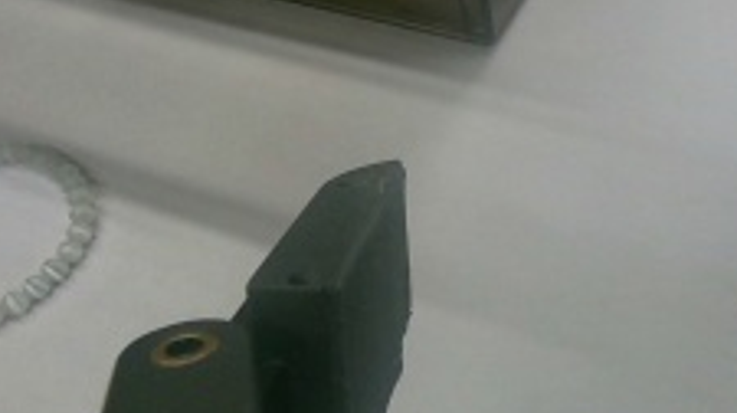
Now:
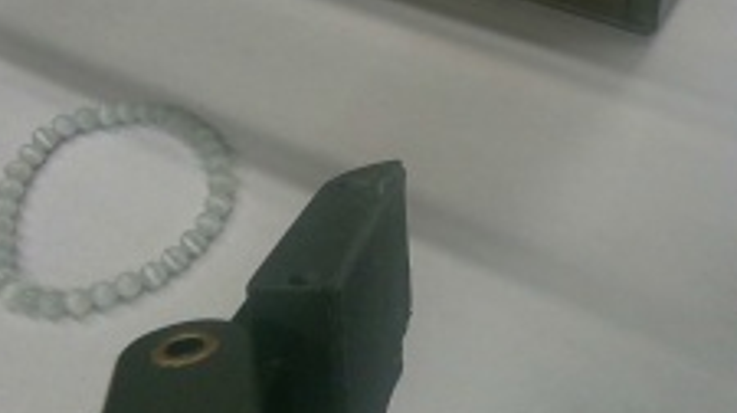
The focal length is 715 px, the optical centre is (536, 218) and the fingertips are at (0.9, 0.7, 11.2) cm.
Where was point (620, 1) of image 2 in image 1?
[458, 16]
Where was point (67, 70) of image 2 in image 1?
out of view
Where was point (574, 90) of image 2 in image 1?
[421, 102]
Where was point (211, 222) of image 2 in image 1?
[73, 250]
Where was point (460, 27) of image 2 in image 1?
[316, 52]
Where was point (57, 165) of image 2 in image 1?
out of view
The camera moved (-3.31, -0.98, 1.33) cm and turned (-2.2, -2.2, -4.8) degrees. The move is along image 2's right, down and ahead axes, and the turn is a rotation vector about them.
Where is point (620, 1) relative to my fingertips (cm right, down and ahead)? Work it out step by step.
Match in image 1: (458, 16)
Lens distortion: small
Without the rotation = (458, 16) rotated by (2.2, 2.2, 4.8) degrees = (503, -18)
Disparity in x = 503 − 620 = -117 px
Pixels from centre = 503 − 536 = -33 px
Depth = (focal length × move right − pixels from centre × move ahead) ÷ disparity = (715 × (-3.31) − (-33) × 1.33) ÷ (-117) = (-2366.65 − (-43.89)) ÷ (-117) = -2322.76 ÷ (-117) = 19.9 cm
Right of the camera = (x − centre x) × depth ÷ focal length = (620 − 536) × 19.9 ÷ 715 = 2.3 cm
Down from the camera = (y − centre y) × depth ÷ focal length = (1 − 218) × 19.9 ÷ 715 = -6.0 cm
From the fingertips = (right, down, depth) − fingertips = (2.3, -6.0, 19.9) − (0.9, 0.7, 11.2) = (1.4, -6.7, 8.7) cm
If I closed now, would that point be between the fingertips? no
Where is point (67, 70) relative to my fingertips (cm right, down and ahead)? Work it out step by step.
Match in image 1: out of view, so can't triangulate
Depth by eye ≈ 20.9 cm
Right of the camera ≈ -13.9 cm
Down from the camera ≈ -4.4 cm
From the fingertips = (right, down, depth) − fingertips = (-13.9, -4.4, 20.9) − (0.9, 0.7, 11.2) = (-14.8, -5.1, 9.7) cm
If I closed now, would that point be between the fingertips? no
